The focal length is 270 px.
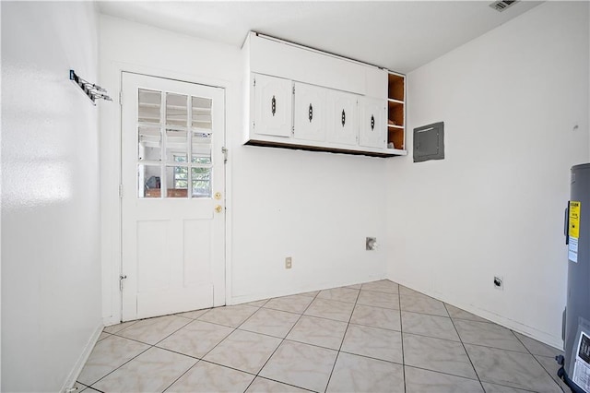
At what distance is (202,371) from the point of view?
1617 millimetres

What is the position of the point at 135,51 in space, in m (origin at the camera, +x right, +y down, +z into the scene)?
(-1.34, -1.22, 2.27)

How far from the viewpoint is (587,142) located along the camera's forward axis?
1.79 meters

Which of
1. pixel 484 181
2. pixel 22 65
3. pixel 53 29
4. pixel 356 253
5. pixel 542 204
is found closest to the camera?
pixel 22 65

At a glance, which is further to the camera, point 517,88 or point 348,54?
point 348,54

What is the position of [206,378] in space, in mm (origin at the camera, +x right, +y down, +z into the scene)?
(-506, 1047, 1555)

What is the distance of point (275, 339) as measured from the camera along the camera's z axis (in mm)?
1983

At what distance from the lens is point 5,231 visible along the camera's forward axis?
896 mm

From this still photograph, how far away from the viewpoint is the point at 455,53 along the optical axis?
8.70ft

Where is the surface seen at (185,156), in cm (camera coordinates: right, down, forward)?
(-98, -36, 244)

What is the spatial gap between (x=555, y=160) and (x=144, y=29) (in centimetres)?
337

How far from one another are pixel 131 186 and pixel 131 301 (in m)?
0.95

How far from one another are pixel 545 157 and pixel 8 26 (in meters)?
3.04

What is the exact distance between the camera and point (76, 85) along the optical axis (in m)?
1.58

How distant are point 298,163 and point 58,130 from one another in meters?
1.98

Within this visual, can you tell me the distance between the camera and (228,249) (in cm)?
259

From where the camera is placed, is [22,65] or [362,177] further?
[362,177]

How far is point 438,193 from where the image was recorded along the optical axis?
2.80 meters

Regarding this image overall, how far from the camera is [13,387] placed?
3.07 feet

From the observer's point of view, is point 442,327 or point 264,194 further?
point 264,194

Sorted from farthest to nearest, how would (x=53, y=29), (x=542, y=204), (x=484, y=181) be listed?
(x=484, y=181)
(x=542, y=204)
(x=53, y=29)

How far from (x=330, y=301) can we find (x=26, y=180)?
2442mm

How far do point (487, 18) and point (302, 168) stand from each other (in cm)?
201
